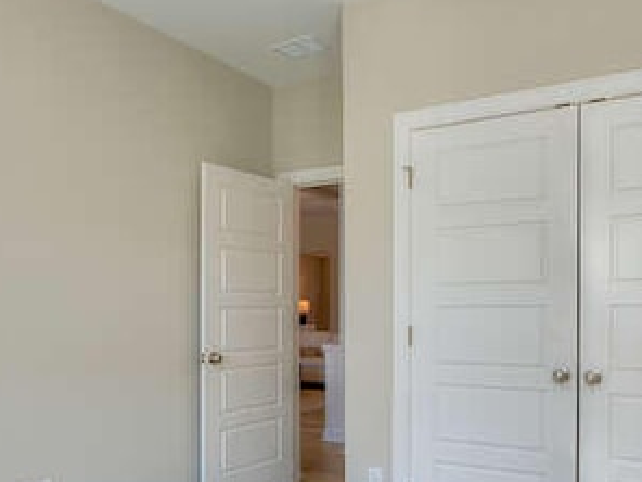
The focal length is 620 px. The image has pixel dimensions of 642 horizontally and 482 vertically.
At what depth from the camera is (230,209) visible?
13.1 ft

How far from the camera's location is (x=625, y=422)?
7.88 feet

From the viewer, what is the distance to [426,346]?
2935 mm

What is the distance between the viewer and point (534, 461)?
2592 mm

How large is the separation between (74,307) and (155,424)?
0.84 meters

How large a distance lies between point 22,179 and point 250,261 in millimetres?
1471

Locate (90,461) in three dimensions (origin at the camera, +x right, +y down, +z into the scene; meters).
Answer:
(-1.18, 1.14, 3.16)

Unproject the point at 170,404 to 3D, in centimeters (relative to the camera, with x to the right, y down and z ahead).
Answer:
(-88, 98, 361)

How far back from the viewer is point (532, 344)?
2647 millimetres

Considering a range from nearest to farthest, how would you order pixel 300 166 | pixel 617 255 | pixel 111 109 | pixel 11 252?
pixel 617 255
pixel 11 252
pixel 111 109
pixel 300 166

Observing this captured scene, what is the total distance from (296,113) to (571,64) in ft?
7.24

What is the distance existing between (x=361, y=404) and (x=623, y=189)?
5.25 feet

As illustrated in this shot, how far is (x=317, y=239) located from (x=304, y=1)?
8.41 metres

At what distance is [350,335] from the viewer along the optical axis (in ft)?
10.4

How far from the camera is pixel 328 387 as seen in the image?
607cm

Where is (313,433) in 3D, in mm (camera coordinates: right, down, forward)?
(-69, 2015, 6268)

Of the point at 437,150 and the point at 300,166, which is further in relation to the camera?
the point at 300,166

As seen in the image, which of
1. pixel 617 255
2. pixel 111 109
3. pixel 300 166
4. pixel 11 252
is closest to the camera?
pixel 617 255

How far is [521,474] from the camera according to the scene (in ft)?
8.60

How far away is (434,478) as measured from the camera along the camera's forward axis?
9.35ft

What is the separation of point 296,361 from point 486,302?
1.91 m

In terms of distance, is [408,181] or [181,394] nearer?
[408,181]
